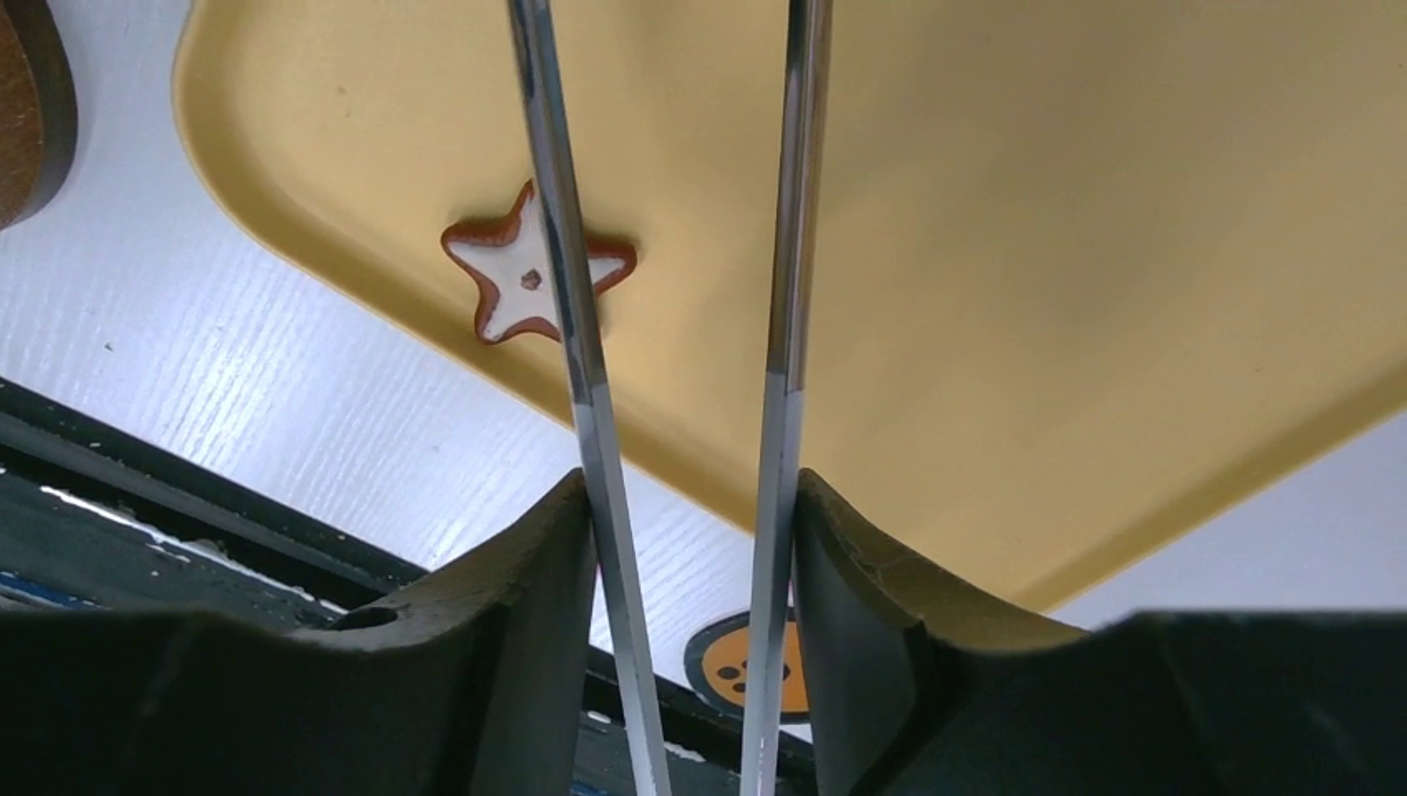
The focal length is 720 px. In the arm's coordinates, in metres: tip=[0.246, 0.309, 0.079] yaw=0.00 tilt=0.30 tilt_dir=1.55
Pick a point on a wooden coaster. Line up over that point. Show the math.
Wooden coaster: at (37, 82)
Where the gripper would land: (693, 326)
Error right in the picture ≈ -0.149 m
Error up in the picture ≈ 0.068 m
Picture right, in the arm's axes = (cos(yaw), sin(yaw)) = (cos(0.00), sin(0.00)) = (1.000, 0.000)
Picture up, in the arm's axes = (-sin(yaw), cos(yaw)) = (0.000, 1.000)
Move = error right × picture right + error up × picture up = -0.149 × (1.000, 0.000) + 0.068 × (0.000, 1.000) = (-0.149, 0.068) m
New position = tip + move = (0.246, 0.309) + (-0.149, 0.068) = (0.097, 0.377) m
Distance to move = √((-0.149)² + 0.068²) = 0.164 m
Lined up already (within 0.02 m)? 0.164 ≥ 0.02, so no
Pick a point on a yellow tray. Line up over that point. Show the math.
Yellow tray: at (1110, 315)
Where the gripper would land: (693, 326)
Error right in the picture ≈ 0.120 m
Error up in the picture ≈ 0.004 m
Picture right, in the arm's axes = (cos(yaw), sin(yaw)) = (cos(0.00), sin(0.00)) = (1.000, 0.000)
Picture up, in the arm's axes = (-sin(yaw), cos(yaw)) = (0.000, 1.000)
Move = error right × picture right + error up × picture up = 0.120 × (1.000, 0.000) + 0.004 × (0.000, 1.000) = (0.120, 0.004) m
New position = tip + move = (0.246, 0.309) + (0.120, 0.004) = (0.366, 0.313) m
Distance to move = √(0.120² + 0.004²) = 0.120 m
Lined up already (within 0.02 m)? 0.120 ≥ 0.02, so no
